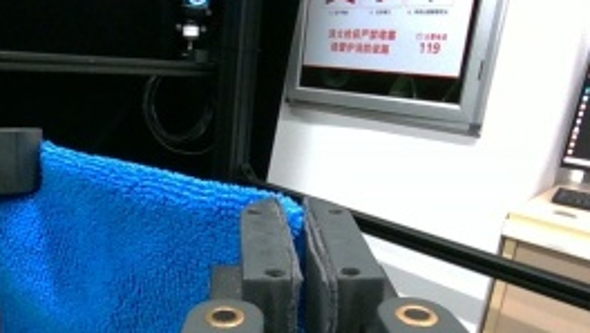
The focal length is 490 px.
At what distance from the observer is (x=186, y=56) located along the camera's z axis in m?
1.38

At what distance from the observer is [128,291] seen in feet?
0.54

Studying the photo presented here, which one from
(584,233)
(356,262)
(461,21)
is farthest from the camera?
(461,21)

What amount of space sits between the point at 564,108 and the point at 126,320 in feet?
5.22

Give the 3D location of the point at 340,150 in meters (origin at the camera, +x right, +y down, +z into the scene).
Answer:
(0.137, -0.046, 1.536)

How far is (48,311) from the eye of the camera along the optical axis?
176mm

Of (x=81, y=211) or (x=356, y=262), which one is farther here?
(x=81, y=211)

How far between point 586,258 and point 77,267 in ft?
4.04

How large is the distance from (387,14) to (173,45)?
1.960ft

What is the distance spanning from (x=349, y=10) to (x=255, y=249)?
4.742 ft

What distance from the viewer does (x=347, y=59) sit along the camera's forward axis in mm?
1472

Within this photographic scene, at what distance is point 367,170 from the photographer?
1.49m

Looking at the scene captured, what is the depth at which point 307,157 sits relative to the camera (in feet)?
5.30

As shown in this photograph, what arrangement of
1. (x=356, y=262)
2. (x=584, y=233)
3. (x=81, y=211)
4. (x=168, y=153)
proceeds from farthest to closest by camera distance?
(x=168, y=153), (x=584, y=233), (x=81, y=211), (x=356, y=262)

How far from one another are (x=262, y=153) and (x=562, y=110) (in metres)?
0.87

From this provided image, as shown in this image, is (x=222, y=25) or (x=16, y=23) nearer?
(x=16, y=23)

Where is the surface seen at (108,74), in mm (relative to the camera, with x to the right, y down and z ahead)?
(-491, -240, 1255)

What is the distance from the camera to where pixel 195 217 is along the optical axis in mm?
154

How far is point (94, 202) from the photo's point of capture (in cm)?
16.9

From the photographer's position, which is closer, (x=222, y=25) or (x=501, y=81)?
(x=501, y=81)

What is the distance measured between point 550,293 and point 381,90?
0.71 m

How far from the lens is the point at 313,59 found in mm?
1543

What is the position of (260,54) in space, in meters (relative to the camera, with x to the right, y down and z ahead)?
(-0.105, -0.324, 1.450)
